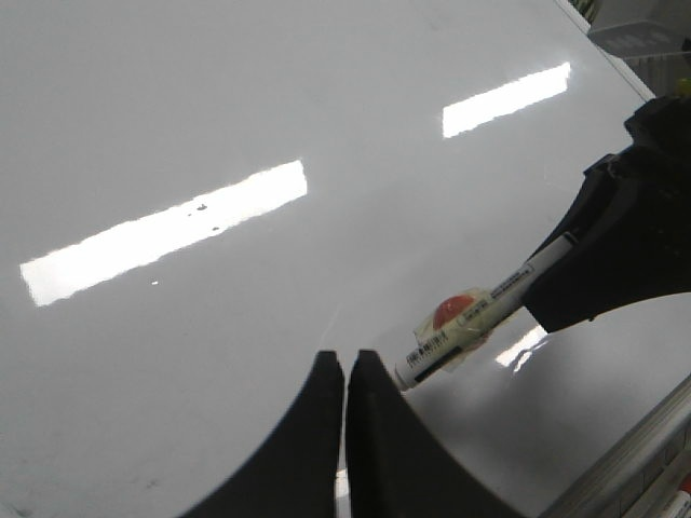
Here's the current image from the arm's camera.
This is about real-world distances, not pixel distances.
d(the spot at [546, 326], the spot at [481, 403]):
90 millimetres
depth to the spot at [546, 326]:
248 millimetres
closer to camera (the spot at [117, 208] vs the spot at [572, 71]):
the spot at [117, 208]
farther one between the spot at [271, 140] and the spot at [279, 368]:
the spot at [271, 140]
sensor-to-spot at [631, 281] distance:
228 millimetres
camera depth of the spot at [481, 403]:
317 millimetres
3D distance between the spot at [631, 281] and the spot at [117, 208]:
261 millimetres
